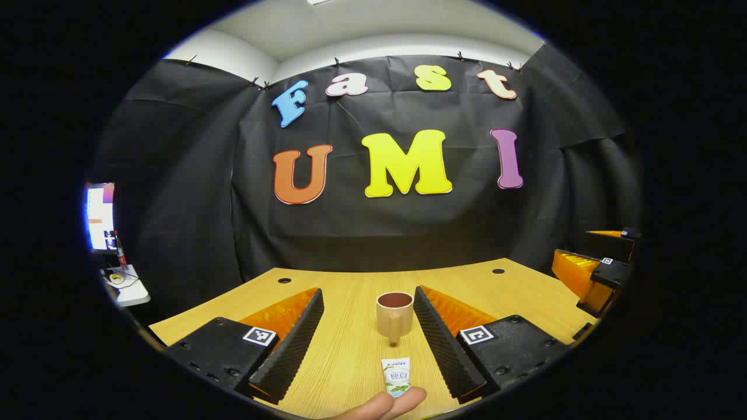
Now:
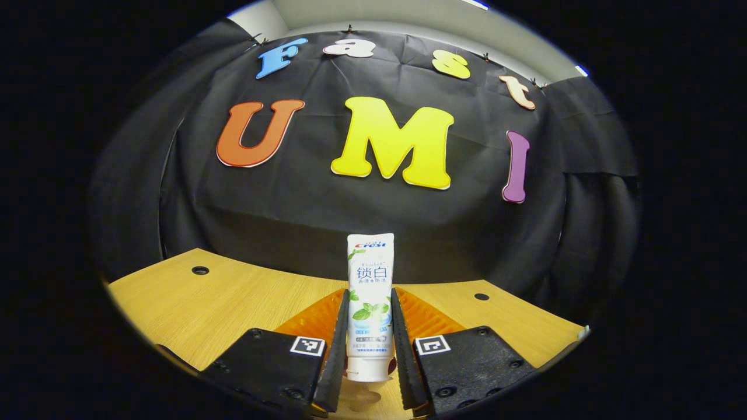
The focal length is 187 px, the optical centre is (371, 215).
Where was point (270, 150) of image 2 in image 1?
[319, 188]
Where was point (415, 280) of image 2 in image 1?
[446, 264]
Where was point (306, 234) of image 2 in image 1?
[358, 242]
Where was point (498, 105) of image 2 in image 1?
[481, 106]
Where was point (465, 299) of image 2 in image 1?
[484, 275]
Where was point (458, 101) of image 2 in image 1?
[447, 114]
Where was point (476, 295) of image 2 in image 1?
[494, 270]
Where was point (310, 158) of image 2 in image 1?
[349, 189]
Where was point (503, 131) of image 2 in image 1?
[489, 131]
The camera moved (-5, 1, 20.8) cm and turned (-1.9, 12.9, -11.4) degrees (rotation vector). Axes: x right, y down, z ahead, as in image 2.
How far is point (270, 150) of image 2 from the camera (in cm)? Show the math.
Same point in image 1: (319, 188)
Lens distortion: too large to triangulate
Estimated depth ≈ 45.5 cm
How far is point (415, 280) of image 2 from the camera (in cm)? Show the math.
Same point in image 1: (446, 264)
Lens distortion: too large to triangulate
Estimated depth ≈ 52.0 cm
